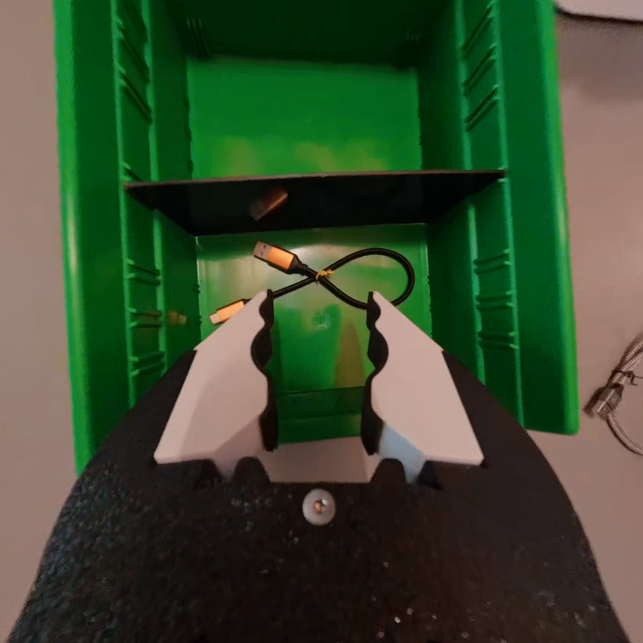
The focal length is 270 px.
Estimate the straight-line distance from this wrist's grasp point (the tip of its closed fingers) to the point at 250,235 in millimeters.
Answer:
92

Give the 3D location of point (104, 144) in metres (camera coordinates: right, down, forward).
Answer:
(-0.096, -0.078, 0.120)

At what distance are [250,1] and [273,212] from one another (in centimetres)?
13.8

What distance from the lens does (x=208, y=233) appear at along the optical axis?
0.651 ft

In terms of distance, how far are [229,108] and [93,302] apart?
0.185 metres

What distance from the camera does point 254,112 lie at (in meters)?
0.209

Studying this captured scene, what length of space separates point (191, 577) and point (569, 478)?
12.76 inches

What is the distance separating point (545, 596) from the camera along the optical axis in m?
0.040

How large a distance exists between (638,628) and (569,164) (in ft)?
1.390

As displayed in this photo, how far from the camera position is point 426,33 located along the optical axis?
20.0 cm

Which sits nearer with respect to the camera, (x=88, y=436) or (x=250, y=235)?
(x=88, y=436)

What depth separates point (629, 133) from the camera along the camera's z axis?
248mm

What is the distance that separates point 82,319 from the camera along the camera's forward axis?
10.4cm

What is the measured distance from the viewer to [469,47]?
0.169 meters

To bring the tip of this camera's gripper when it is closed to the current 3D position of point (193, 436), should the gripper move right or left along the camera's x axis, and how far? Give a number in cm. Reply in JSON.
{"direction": "left", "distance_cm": 3.1}

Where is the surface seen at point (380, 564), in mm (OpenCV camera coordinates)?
(9, 39, 43)

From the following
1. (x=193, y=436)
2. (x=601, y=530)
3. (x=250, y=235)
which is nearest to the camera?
(x=193, y=436)

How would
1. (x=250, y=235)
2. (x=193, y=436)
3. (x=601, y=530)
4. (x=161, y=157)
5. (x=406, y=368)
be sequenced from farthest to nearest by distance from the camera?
1. (x=601, y=530)
2. (x=250, y=235)
3. (x=161, y=157)
4. (x=406, y=368)
5. (x=193, y=436)

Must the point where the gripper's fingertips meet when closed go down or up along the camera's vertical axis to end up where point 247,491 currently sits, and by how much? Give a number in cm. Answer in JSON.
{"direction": "down", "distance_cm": 4.7}

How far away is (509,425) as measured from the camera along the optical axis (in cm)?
6.9

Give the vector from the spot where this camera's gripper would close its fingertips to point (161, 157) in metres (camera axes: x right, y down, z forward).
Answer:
(-0.094, -0.082, 0.006)

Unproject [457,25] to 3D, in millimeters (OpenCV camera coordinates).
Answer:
(89, -192, 176)

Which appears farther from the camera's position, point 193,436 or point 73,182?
point 73,182

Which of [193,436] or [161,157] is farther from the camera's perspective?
[161,157]

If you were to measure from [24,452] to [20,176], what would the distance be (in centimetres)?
19.7

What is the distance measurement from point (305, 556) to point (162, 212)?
17.6 cm

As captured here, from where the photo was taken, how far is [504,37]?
146 mm
